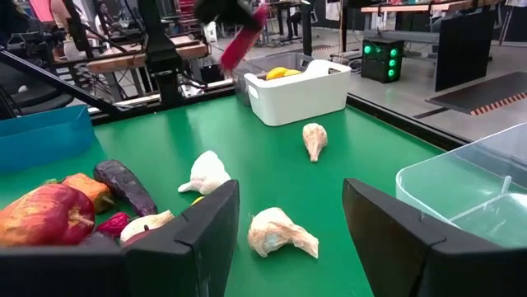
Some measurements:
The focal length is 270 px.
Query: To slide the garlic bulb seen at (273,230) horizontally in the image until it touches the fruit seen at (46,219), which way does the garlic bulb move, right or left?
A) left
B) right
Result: A) left
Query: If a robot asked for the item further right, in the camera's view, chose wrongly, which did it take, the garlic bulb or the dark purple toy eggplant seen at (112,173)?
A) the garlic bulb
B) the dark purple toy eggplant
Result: B) the dark purple toy eggplant
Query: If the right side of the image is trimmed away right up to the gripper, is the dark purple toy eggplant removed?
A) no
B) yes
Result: A) no
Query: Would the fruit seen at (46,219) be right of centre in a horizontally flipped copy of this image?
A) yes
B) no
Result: A) yes
